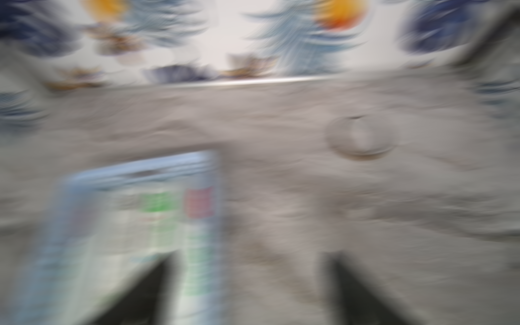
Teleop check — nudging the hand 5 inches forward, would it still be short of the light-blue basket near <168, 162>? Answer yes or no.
yes
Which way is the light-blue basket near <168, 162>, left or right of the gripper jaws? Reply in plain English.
With respect to the fingers, the light-blue basket near <168, 162> is located on the left.
